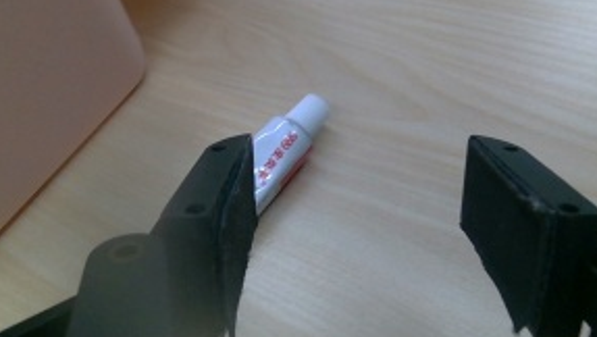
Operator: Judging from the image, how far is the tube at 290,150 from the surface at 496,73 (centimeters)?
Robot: 10.6 centimeters.
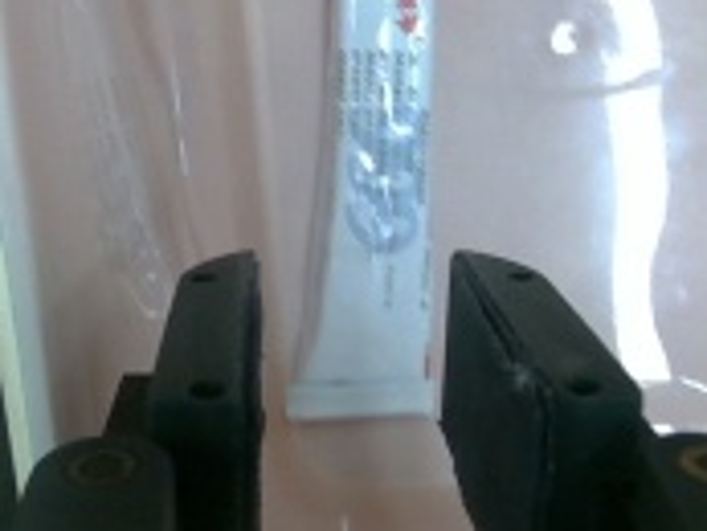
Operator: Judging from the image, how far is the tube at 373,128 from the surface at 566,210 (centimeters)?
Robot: 5.0 centimeters.
